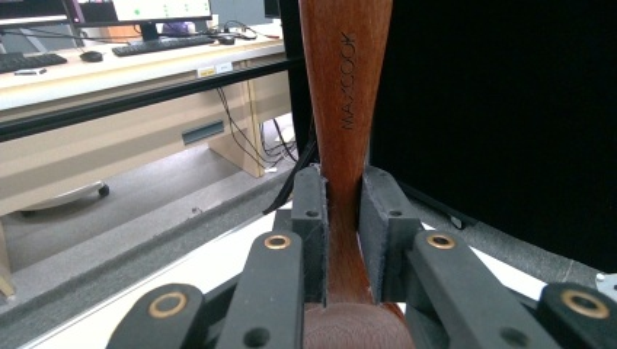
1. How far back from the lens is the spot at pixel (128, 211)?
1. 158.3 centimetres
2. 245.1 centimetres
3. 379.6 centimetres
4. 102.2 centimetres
1
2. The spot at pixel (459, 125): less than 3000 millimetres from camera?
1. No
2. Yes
2
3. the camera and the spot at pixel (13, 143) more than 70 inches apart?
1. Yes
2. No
2
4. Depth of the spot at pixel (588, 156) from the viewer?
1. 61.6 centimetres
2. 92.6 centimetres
2
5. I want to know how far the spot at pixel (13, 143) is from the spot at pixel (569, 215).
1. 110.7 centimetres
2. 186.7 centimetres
2
